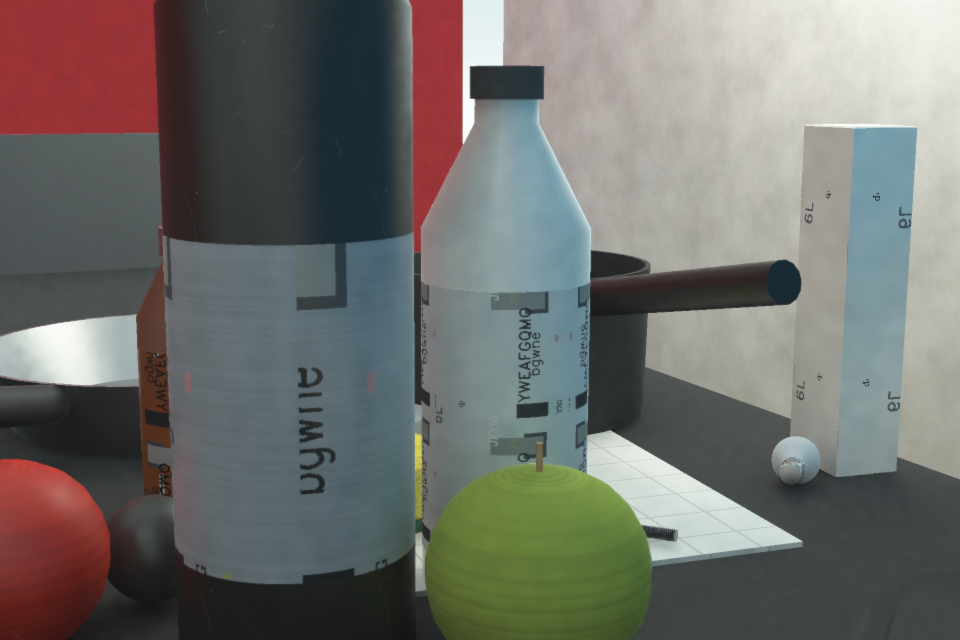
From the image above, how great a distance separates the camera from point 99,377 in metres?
0.897

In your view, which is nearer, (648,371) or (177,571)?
(177,571)

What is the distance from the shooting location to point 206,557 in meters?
0.446

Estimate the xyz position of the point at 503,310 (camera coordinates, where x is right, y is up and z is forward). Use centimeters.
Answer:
(0.9, 0.4, 50.1)

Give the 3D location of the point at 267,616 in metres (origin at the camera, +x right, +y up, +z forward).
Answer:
(-0.072, -0.101, 0.441)

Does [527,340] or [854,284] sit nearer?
[527,340]

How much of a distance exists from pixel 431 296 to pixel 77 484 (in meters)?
0.152

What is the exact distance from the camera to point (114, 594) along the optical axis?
540 millimetres

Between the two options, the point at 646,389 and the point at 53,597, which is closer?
the point at 53,597

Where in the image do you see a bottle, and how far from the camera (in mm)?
[502, 300], 501 mm

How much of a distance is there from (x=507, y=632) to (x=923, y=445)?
2.353ft

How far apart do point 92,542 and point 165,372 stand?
14.4cm

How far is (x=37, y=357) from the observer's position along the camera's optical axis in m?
0.867

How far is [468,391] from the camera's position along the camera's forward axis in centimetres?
51.0

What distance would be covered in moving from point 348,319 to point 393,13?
0.102m

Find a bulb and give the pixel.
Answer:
(796,460)

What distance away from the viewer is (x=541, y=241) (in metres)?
0.499

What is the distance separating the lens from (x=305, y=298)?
42.3cm

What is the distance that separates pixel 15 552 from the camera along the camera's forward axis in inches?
17.61
